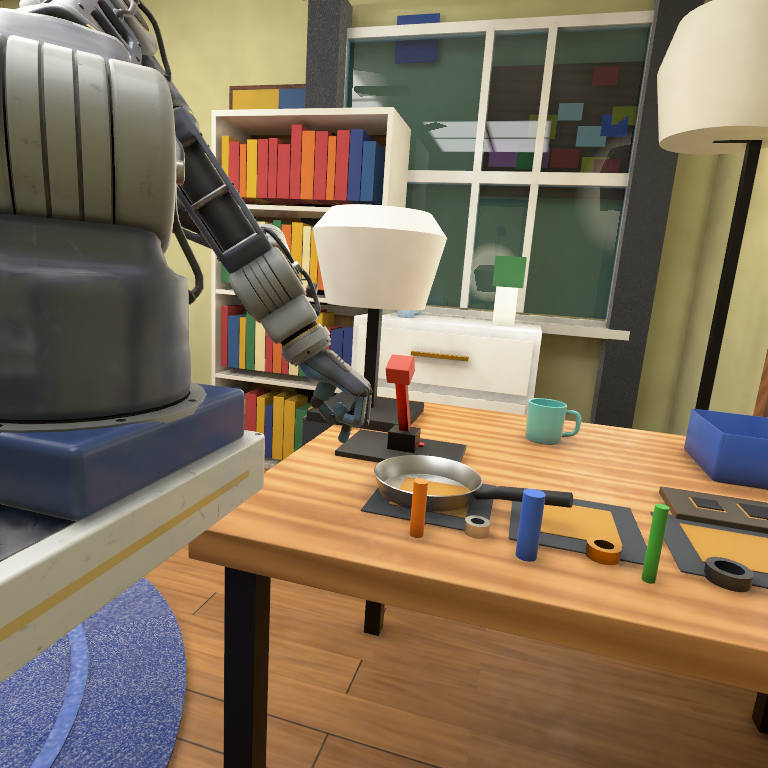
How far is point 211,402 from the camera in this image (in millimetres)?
360

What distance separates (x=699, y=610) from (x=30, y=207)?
2.402ft

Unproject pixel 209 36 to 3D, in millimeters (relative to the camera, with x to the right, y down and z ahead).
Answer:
(-1038, -2068, 3102)

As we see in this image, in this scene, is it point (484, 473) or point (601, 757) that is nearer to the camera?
point (484, 473)

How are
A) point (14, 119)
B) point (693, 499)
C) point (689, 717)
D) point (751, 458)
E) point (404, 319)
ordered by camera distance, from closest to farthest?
point (14, 119)
point (693, 499)
point (751, 458)
point (689, 717)
point (404, 319)

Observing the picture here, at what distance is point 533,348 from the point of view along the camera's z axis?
2.248 metres

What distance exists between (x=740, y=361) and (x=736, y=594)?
1648 mm

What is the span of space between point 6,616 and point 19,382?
0.118 metres

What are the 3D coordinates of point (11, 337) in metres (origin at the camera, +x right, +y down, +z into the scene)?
(-0.192, -0.024, 0.269)

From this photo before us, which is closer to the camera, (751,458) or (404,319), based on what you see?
(751,458)

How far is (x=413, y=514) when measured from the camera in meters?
0.720

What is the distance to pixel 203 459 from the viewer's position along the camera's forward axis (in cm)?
35.9

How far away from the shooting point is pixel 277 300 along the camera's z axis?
0.628 m

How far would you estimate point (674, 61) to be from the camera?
64.25 inches

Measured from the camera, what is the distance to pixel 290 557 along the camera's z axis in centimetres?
67.9

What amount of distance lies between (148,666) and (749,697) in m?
1.675

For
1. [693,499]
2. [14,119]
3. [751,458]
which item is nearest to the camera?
[14,119]

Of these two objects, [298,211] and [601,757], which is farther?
[298,211]

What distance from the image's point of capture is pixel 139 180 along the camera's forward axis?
0.953 ft

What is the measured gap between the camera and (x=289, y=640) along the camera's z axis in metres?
1.571

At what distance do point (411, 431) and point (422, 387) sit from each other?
1371 mm

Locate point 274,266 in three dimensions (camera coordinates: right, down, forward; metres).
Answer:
(-0.129, -0.139, 0.616)

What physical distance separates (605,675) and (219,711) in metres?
1.078
